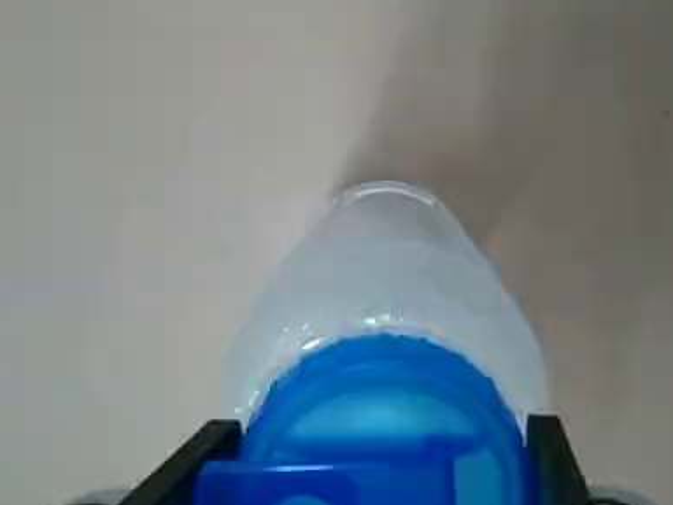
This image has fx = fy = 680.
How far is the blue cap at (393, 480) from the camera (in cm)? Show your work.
Real span ≈ 6.2 cm
Edge pixels: (198, 480), (523, 480)
Span in pixels = 523 − 198 = 325 px
Distance from the camera = focal length × real span ÷ span in pixels = 680 × 6.2 ÷ 325 = 13.0 cm
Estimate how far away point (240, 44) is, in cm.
37.0
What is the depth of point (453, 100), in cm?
37.3
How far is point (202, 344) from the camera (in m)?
0.391
